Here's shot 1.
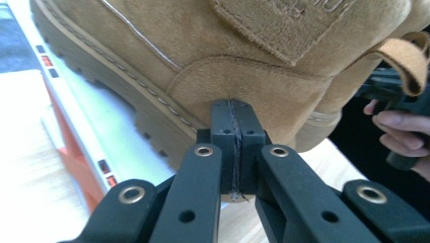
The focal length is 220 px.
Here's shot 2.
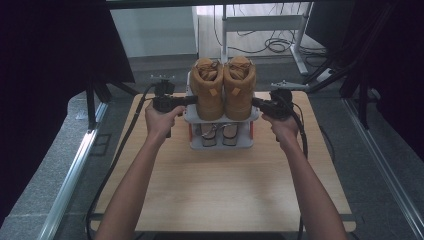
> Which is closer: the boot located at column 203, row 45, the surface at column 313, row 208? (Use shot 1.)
The surface at column 313, row 208, I think.
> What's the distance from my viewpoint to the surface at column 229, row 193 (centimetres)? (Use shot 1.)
The depth is 9.0 cm.
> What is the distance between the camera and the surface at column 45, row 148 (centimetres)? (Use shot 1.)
The depth is 28.4 cm.
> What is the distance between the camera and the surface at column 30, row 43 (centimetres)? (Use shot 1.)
16.5 cm, roughly.
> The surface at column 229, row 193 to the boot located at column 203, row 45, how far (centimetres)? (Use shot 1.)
Roughly 7.6 cm in a straight line.
